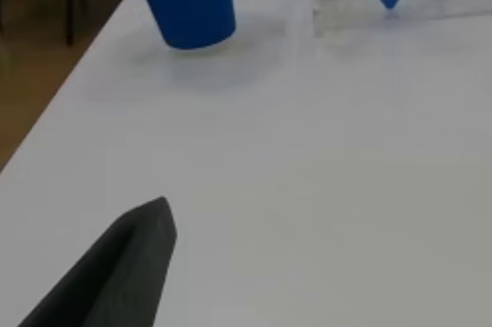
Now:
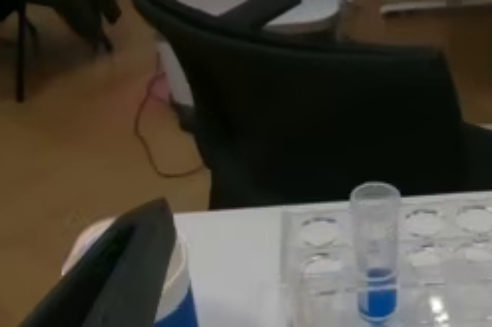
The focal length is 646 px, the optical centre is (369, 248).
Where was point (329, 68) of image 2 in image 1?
out of view
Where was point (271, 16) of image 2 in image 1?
out of view
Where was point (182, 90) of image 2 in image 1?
hidden
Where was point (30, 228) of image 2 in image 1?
hidden
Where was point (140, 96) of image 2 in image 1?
hidden
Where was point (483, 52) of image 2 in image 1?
out of view
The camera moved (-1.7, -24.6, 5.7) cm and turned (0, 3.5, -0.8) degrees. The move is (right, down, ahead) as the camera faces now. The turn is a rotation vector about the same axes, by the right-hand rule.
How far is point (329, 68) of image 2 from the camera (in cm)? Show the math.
Match in image 1: out of view, so can't triangulate
Estimated depth ≈ 61.3 cm
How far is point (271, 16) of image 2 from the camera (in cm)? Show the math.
Match in image 1: out of view, so can't triangulate
Estimated depth ≈ 104.4 cm
